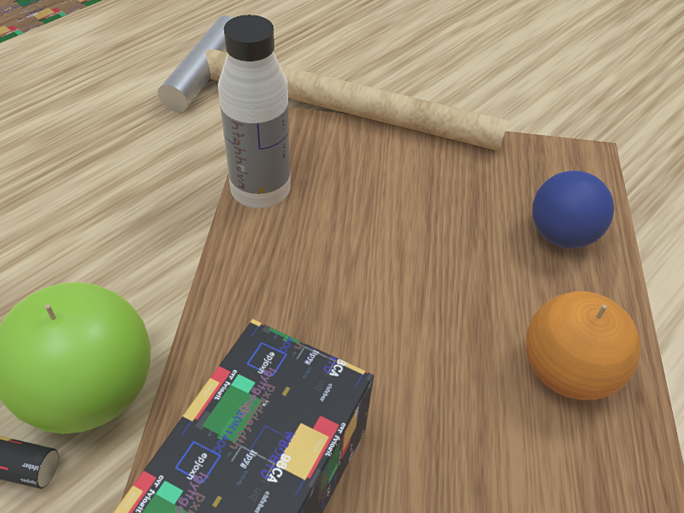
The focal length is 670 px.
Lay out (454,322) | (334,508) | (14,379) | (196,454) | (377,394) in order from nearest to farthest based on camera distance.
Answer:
(196,454), (14,379), (334,508), (377,394), (454,322)

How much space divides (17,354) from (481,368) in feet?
0.859

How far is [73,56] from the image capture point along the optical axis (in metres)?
0.604

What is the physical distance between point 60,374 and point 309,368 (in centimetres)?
12.2

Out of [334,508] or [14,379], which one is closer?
[14,379]

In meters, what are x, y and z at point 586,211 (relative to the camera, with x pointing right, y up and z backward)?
(0.161, 0.030, -0.442)

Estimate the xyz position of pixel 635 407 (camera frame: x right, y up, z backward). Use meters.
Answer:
(0.176, -0.091, -0.404)

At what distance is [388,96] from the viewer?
54.4 centimetres

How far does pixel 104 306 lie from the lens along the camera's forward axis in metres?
0.353

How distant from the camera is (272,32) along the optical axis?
40.3cm

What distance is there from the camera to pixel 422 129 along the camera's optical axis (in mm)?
544

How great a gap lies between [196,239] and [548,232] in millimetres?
245

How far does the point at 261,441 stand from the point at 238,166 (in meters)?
0.217

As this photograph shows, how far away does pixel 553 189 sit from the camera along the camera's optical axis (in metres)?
0.453

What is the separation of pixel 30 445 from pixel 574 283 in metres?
0.352

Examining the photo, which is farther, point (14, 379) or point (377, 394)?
point (377, 394)

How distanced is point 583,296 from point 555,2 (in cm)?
43.1

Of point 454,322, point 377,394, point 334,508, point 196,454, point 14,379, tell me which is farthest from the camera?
point 454,322

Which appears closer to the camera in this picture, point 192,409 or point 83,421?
point 192,409

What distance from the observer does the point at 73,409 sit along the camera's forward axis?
0.337 metres

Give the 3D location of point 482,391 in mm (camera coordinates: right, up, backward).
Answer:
(85, -81, -407)

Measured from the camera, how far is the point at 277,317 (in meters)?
0.434

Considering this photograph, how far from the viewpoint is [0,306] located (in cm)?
43.2
